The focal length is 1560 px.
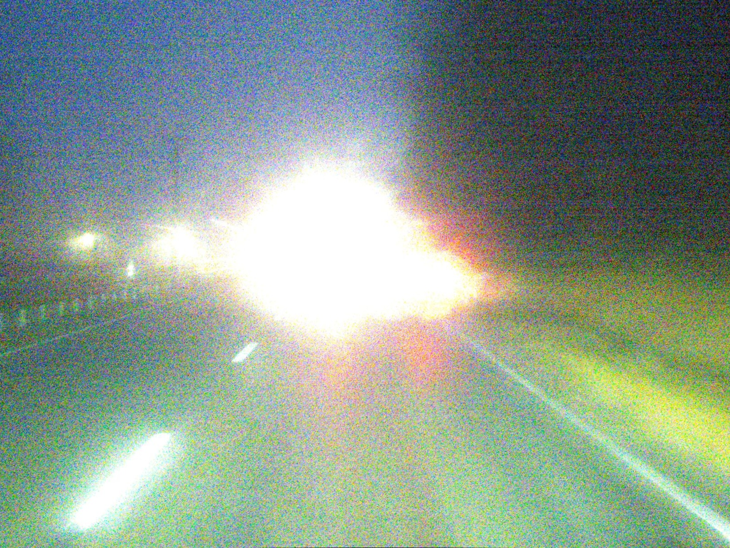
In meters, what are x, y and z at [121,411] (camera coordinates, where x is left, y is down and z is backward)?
(2.28, 1.28, -14.68)

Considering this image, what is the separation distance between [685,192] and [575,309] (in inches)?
196

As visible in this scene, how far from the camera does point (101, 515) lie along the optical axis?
29.1ft

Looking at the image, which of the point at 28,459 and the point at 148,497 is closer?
the point at 148,497

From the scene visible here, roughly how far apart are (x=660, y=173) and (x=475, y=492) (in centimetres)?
3075

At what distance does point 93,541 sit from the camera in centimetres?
839

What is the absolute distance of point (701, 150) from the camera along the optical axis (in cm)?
3318

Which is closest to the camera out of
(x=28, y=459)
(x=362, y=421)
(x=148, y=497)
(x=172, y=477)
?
(x=148, y=497)

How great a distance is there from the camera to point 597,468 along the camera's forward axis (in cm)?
1121

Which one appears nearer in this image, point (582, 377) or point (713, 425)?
point (713, 425)

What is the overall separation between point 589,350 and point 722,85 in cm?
1137

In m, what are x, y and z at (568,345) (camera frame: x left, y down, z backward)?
(-2.68, 0.93, -20.54)

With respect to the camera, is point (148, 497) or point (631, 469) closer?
point (148, 497)

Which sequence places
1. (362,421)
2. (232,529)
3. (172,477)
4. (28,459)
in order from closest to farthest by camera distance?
(232,529)
(172,477)
(28,459)
(362,421)

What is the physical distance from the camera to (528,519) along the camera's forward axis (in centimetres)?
889

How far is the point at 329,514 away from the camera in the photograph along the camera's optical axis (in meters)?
9.06

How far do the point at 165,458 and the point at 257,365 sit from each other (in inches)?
365

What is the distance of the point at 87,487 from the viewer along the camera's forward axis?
969cm

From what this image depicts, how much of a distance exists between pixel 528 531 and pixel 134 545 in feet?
6.93

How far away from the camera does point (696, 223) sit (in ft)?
105

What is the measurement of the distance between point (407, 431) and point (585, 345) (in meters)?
7.84

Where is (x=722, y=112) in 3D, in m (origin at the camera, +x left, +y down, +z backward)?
(-6.80, -3.06, -29.75)

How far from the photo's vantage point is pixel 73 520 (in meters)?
8.62
